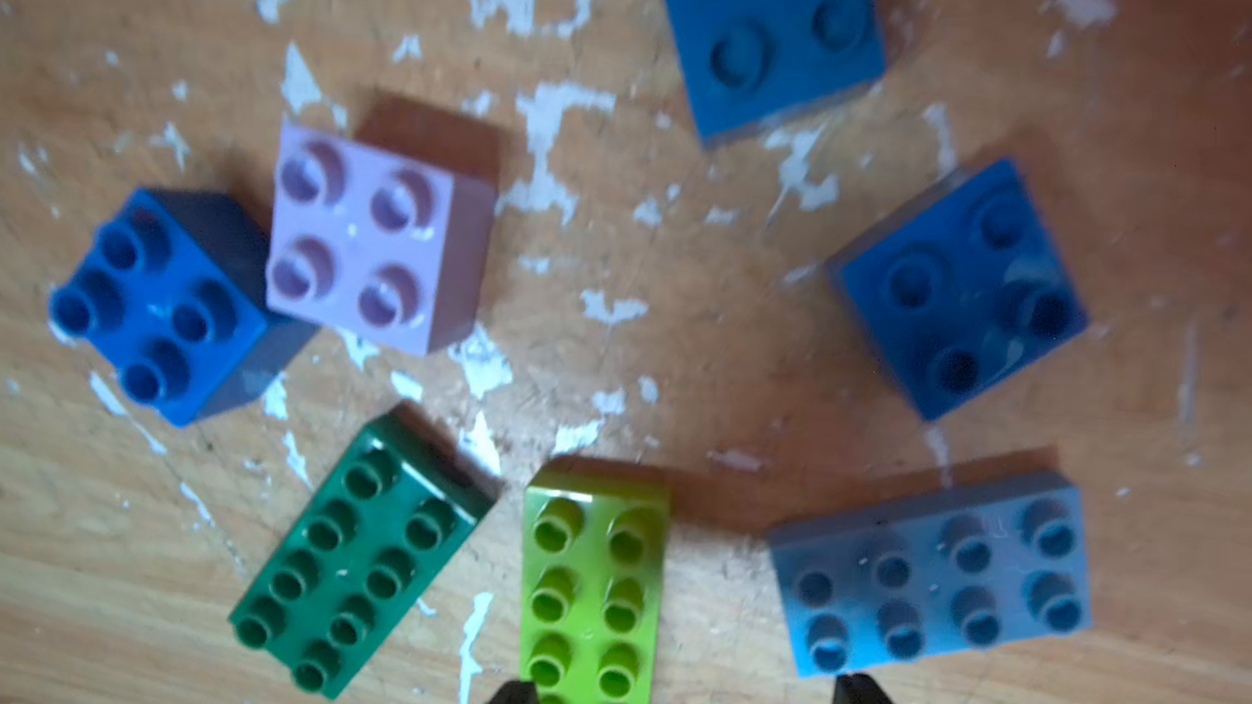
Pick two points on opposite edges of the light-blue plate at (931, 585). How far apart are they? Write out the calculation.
Physical span: about 3.3 cm
Edge pixels: (919, 496), (947, 653)
Apparent span = sqrt((947 - 919)^2 + (653 - 496)^2) = 159 px
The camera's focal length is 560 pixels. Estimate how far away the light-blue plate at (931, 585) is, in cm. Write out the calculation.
Depth = focal length * physical span / apparent span = 560 * 3.3 / 159 = 11.6 cm
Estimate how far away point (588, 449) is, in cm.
12.9
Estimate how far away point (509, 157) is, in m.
0.11
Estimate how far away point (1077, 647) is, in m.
0.13
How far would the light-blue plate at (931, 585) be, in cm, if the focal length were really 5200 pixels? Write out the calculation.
Depth = focal length * physical span / apparent span = 5200 * 3.3 / 159 = 107.9 cm
